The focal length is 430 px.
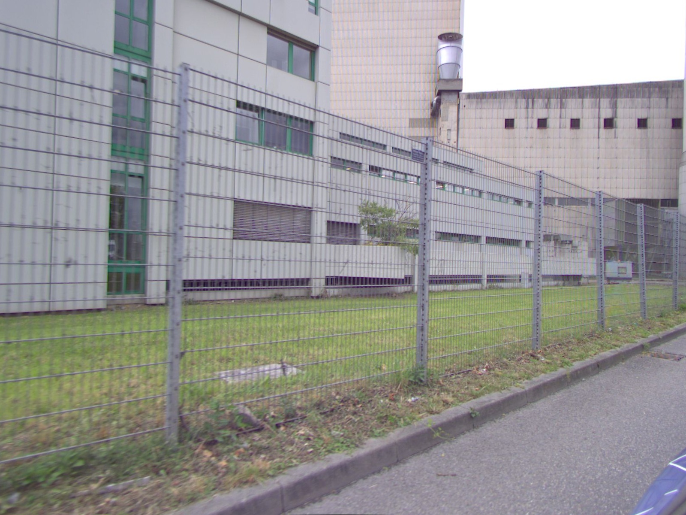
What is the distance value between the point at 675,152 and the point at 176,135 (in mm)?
82226

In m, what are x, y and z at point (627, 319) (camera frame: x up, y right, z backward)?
(-1.24, 5.96, -8.96)

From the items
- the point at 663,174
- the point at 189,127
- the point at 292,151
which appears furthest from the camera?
the point at 663,174

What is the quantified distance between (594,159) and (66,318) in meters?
73.4

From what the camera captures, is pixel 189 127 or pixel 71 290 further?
pixel 71 290

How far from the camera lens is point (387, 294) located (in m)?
23.5

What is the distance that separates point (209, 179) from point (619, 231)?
14124mm

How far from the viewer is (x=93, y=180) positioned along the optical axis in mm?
13763

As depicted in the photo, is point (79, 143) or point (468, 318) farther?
point (79, 143)

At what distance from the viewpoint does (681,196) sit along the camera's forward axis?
6496cm

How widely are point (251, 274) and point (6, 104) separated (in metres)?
16.3

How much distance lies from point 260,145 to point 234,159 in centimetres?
1543

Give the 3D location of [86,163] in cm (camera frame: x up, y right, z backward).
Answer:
(291, -825, -1362)

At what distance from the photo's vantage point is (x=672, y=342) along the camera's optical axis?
762 centimetres

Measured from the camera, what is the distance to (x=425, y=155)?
171 inches

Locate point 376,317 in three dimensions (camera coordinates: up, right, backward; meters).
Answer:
(-1.08, 0.63, -8.01)

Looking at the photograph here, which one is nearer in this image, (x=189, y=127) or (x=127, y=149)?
(x=189, y=127)

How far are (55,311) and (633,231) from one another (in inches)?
623

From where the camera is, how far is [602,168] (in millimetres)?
65835

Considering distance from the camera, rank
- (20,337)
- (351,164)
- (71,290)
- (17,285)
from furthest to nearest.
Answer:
1. (71,290)
2. (17,285)
3. (20,337)
4. (351,164)

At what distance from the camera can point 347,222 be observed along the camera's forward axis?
28.5 metres

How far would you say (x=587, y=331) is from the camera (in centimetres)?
734

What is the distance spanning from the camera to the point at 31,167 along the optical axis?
1272 centimetres
